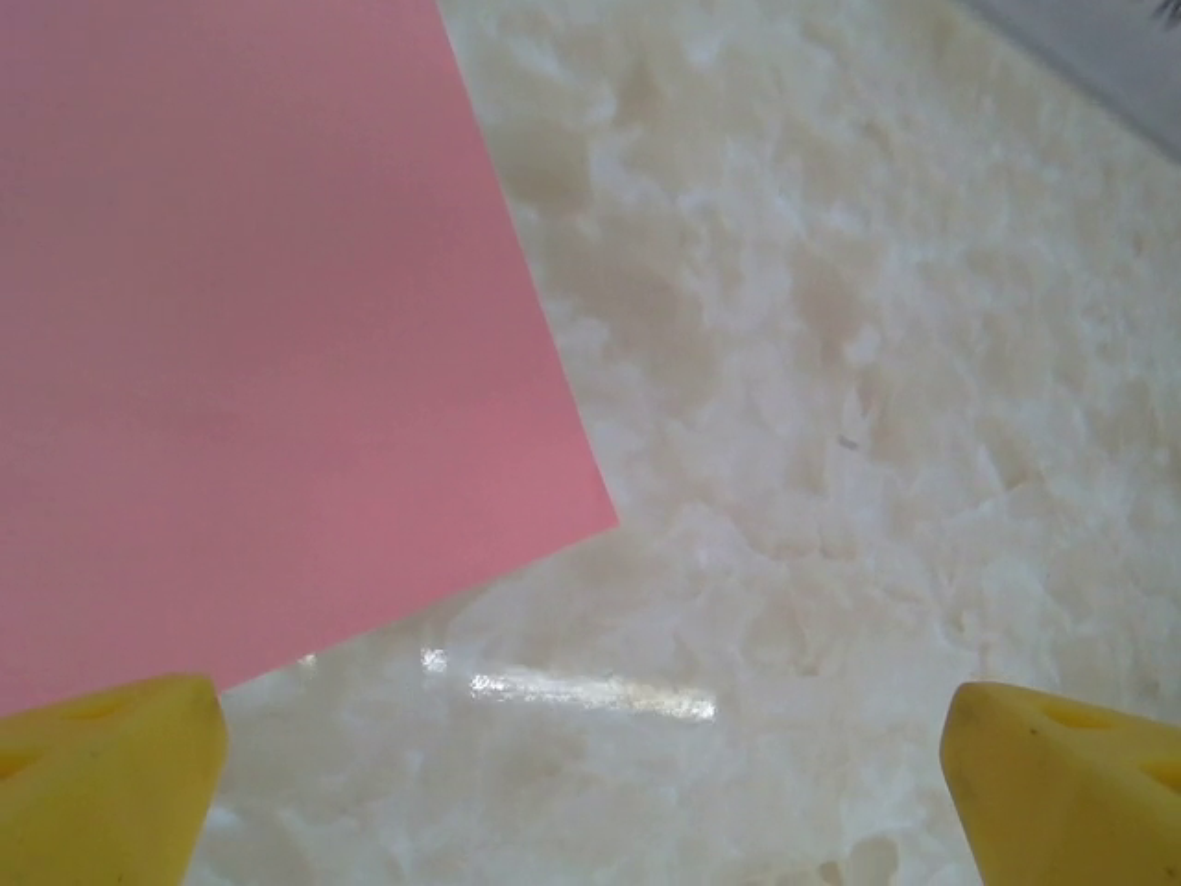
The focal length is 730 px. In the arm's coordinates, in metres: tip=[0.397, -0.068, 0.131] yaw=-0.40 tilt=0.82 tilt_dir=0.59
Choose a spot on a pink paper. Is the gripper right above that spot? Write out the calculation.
Pink paper: pixel (288, 419)
Going straight down, the gripper lands at: (357, 651)
Gap right in the picture: about -0.022 m
Gap up in the picture: about 0.060 m
Picture right, in the arm's axes = (cos(yaw), sin(yaw)) = (cos(-0.40), sin(-0.40)) = (0.921, -0.389)
Picture up, in the arm's axes = (-sin(yaw), cos(yaw)) = (0.389, 0.921)
Move = gap right * picture right + gap up * picture up = -0.022 * (0.921, -0.389) + 0.060 * (0.389, 0.921) = (0.003, 0.064) m
Goal = tip + move = (0.397, -0.068) + (0.003, 0.064) = (0.400, -0.004) m
Length of the move = sqrt(0.003^2 + 0.064^2) = 0.064 m
Lined up (within 0.02 m)? 0.064 >= 0.02, so no
